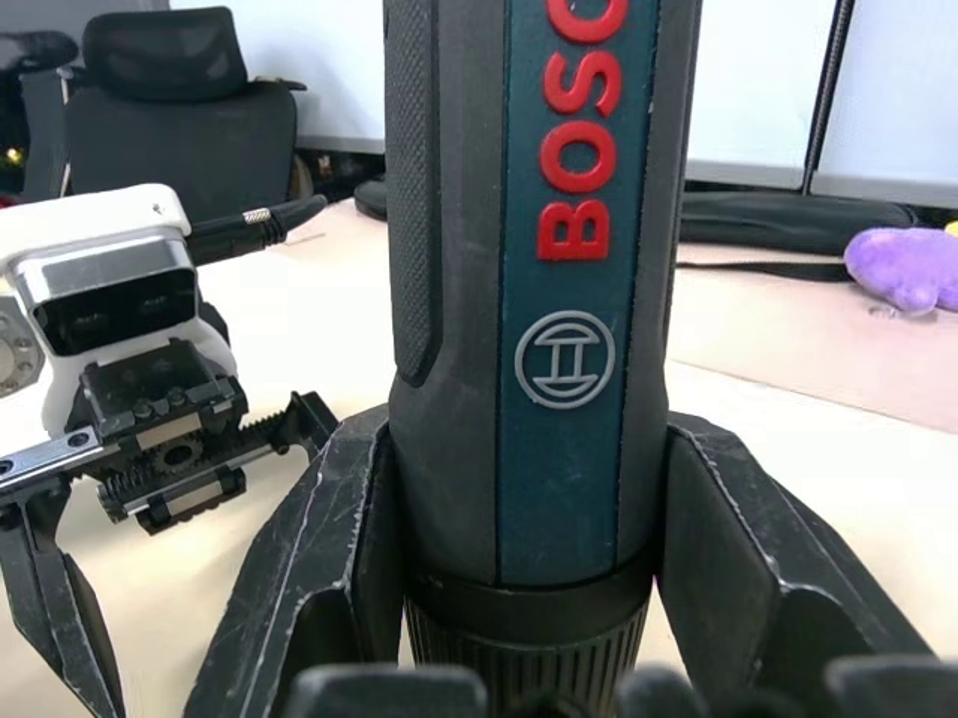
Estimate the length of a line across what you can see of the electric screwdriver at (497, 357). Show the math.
Physical size ≈ 3.3 cm
Opposite edges: (395, 357), (663, 357)
Apparent size = 663 - 395 = 268 px
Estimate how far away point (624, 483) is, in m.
0.07
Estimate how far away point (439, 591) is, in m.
0.08
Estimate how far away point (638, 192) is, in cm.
6.4
